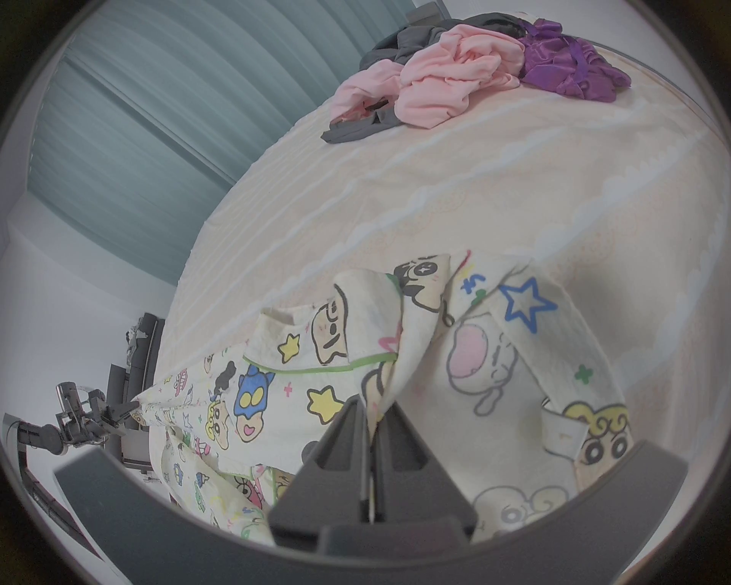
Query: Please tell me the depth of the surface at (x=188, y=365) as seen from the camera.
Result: 11.3 inches
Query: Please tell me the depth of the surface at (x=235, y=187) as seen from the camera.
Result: 33.7 inches
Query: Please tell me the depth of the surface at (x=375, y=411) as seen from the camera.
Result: 2.8 inches
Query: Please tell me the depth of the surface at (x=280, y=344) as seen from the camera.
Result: 5.0 inches
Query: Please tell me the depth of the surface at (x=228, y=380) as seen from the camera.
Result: 6.9 inches
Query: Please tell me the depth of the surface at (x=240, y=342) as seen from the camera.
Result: 7.7 inches
